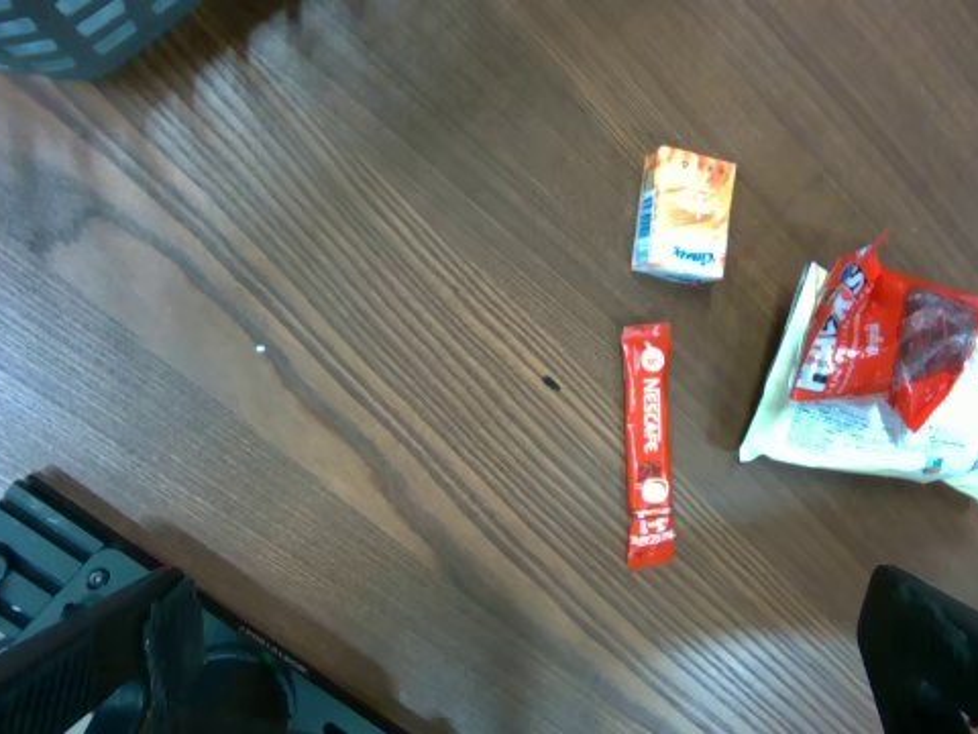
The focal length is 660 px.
Moving forward 20 inches along where it's aimed, does the hand stay short of the red stick pack located at (648, 339)? True or false? -> False.
Moving forward 30 inches along where it's aimed, does the hand stay short of the packet located at (899, 325)? True or false? -> False.
Moving forward 6 inches along where it's aimed, does the hand stay short of the grey plastic basket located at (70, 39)? True or false? -> True.
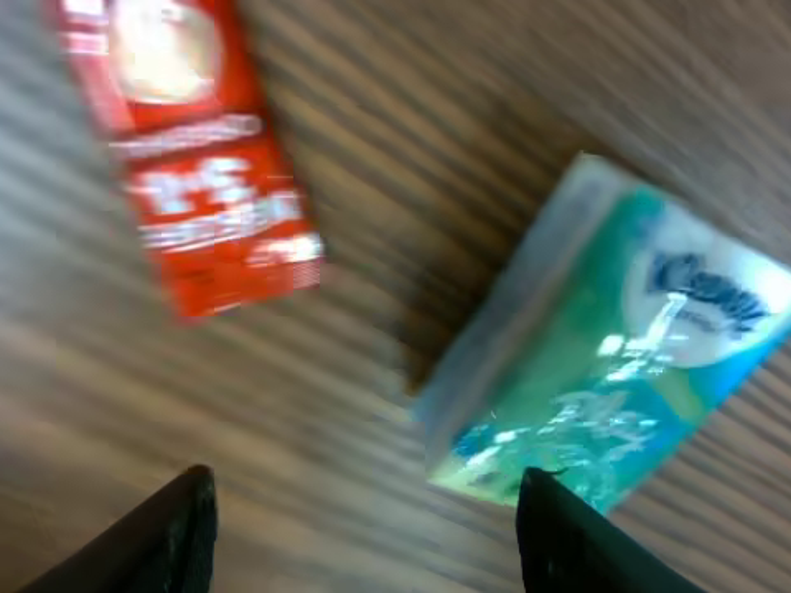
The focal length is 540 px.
Moving forward 0.49 inches along where it's aimed, does the hand stay short of the red packet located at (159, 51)? True or false? -> True.
